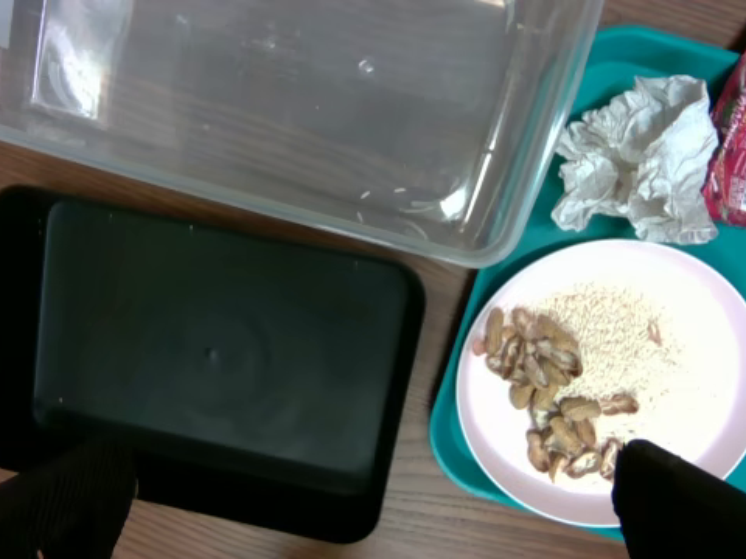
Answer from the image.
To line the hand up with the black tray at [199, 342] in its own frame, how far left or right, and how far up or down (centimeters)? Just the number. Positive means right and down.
(-12.1, 11.8)

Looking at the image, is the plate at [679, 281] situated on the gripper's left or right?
right

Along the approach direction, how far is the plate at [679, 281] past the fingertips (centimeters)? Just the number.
20.2

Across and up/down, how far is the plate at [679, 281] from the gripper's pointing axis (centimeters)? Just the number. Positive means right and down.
(18.4, 6.2)

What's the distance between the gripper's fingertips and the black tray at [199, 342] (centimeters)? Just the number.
27.8

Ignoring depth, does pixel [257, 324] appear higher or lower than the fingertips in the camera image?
higher

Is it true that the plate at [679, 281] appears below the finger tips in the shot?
no

